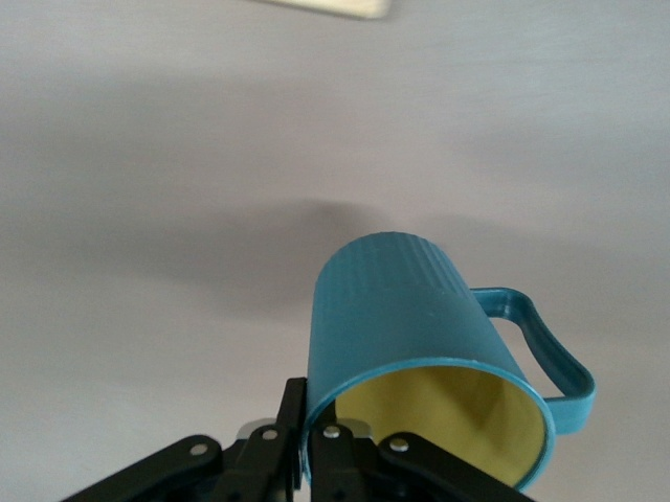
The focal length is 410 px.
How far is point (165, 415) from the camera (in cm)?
35.4
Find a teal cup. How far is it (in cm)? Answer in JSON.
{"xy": [410, 356], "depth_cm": 12.0}
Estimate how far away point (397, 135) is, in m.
0.254
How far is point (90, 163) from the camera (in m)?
0.264
